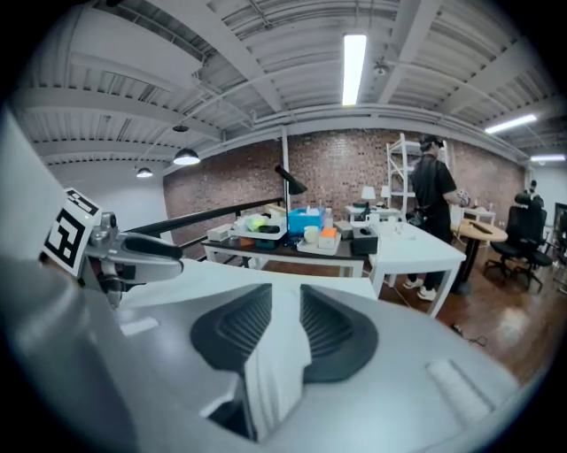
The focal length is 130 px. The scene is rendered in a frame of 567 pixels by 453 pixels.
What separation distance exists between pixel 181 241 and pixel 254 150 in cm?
484.7

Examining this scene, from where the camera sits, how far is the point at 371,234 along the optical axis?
0.62 meters

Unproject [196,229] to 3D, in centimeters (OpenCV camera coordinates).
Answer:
(-320.2, 33.3, 429.7)

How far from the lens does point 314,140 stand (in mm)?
2554

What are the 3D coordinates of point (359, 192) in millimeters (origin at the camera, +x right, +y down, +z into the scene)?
(1507, -569, 2480)

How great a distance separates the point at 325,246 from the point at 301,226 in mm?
360

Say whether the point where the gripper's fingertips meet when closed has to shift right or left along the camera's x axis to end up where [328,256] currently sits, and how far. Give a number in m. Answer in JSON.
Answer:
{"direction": "right", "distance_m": 0.235}

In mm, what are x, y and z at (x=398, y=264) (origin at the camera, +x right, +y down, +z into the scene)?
(538, 213, 505)

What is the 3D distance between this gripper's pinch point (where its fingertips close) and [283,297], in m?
0.35

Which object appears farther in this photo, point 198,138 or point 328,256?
point 198,138

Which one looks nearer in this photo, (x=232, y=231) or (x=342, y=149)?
(x=232, y=231)

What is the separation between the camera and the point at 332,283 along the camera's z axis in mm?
442

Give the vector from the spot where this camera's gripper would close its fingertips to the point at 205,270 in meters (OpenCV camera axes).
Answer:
(-0.377, 0.190, 0.465)

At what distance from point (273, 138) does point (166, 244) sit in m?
3.26

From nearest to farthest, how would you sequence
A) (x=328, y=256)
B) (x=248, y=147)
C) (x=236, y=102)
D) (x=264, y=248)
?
(x=328, y=256) < (x=264, y=248) < (x=236, y=102) < (x=248, y=147)

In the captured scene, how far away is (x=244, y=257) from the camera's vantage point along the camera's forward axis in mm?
1713

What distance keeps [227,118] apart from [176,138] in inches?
71.30

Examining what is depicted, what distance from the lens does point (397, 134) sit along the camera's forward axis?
6.437 ft

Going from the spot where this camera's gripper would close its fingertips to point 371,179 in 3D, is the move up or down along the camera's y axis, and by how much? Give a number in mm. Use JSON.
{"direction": "up", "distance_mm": 883}

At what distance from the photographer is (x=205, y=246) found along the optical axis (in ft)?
3.27

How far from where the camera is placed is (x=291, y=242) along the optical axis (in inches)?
32.72

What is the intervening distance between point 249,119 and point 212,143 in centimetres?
180.5

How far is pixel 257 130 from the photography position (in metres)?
2.83

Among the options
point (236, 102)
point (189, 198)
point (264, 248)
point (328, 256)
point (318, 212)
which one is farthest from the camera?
point (189, 198)

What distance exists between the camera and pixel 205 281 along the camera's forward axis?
48.1cm

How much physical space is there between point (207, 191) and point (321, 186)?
333.2 cm

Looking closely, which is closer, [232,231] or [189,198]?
[232,231]
